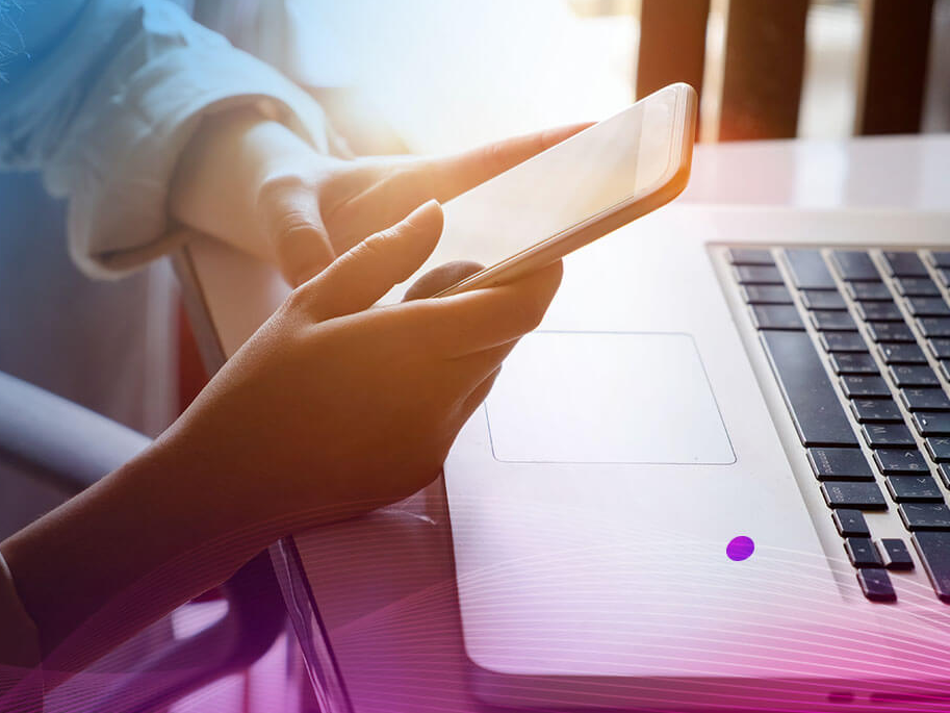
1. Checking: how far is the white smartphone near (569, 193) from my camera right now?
approx. 17.4 inches
